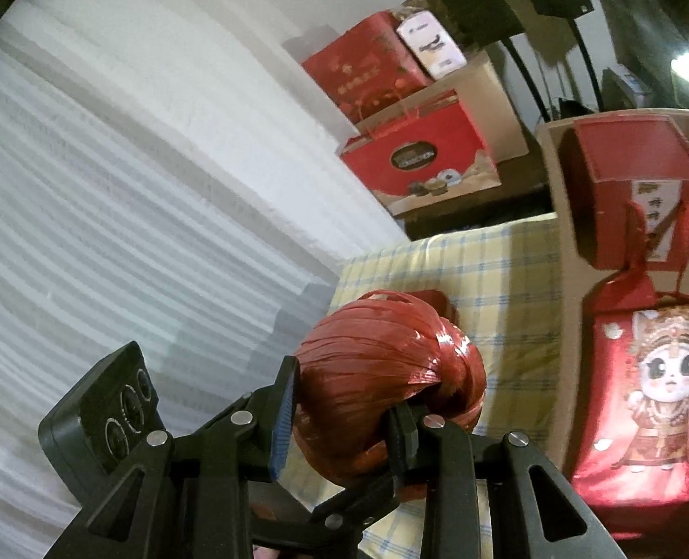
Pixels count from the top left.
What's the distance between the point at x=132, y=159 and the point at x=221, y=450 (millimeters)?
roughly 475 mm
Between the point at x=527, y=292 and the point at x=172, y=333, which is at greater depth?
the point at x=172, y=333
Depth-wise, which is further back, the point at x=130, y=253 or the point at x=212, y=403?
the point at x=212, y=403
As seen in the photo, which lies farther from the camera: the point at x=254, y=356 or the point at x=221, y=450?
the point at x=254, y=356
How distant is the point at x=527, y=292 from the point at x=254, y=356 (millimeters)?
roughly 519 mm
Where along the depth axis is the point at x=132, y=159, counting from the camera (millimeters)?
roughly 335 mm
